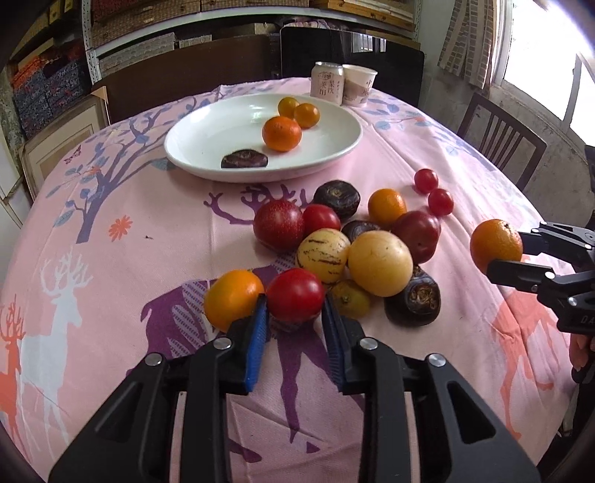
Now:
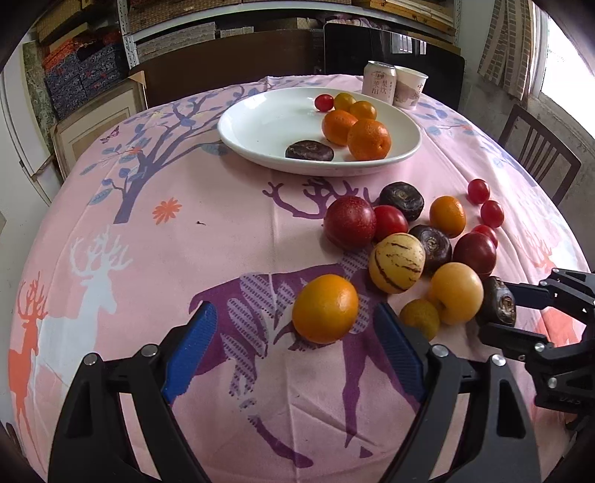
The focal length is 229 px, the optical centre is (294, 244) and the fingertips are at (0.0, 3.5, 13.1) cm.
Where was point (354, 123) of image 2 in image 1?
[292, 128]
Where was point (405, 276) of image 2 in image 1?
[324, 270]
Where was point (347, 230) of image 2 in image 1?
[271, 233]
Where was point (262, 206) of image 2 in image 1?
[202, 216]
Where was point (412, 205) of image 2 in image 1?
[345, 202]
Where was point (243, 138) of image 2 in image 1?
[187, 152]
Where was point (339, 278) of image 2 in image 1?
[248, 274]
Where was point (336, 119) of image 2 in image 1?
[274, 126]
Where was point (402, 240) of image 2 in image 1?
[319, 235]
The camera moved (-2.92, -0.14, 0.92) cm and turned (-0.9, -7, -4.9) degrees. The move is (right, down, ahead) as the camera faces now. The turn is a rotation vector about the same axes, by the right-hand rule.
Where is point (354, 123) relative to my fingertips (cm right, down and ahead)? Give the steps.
Same point in image 1: (292, 128)
Lens distortion: too large to triangulate
Depth by eye ≈ 22.1 cm
Right of the camera ≈ 6.6 cm
Down from the camera ≈ -13.4 cm
Offset = (right, down, depth) - fingertips = (6.6, -13.4, 22.1) - (0.0, 3.5, 13.1) = (6.6, -16.9, 9.0) cm
Would the fingertips close on that exact spot? no
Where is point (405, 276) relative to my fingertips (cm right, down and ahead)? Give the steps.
Same point in image 1: (324, 270)
Lens distortion: too large to triangulate
Depth by eye ≈ 12.5 cm
Right of the camera ≈ 6.7 cm
Down from the camera ≈ 1.9 cm
Offset = (right, down, depth) - fingertips = (6.7, 1.9, 12.5) - (0.0, 3.5, 13.1) = (6.7, -1.6, -0.6) cm
Would the fingertips close on that exact spot? no
